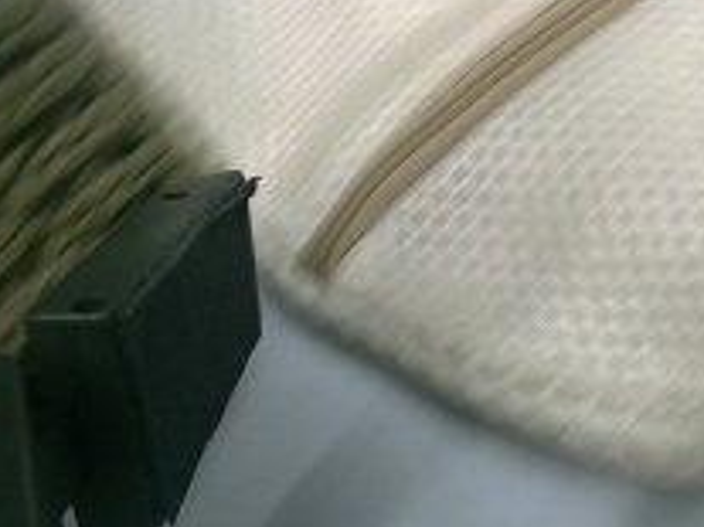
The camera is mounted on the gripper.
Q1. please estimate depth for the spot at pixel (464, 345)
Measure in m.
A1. 0.123 meters

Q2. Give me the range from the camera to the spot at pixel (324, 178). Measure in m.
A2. 0.143 meters

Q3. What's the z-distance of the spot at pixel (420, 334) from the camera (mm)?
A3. 126 millimeters

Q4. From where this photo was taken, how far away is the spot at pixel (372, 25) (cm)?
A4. 15.9 centimeters

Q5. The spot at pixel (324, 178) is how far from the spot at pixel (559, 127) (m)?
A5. 0.045 meters

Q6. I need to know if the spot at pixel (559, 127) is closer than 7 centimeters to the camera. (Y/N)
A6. N

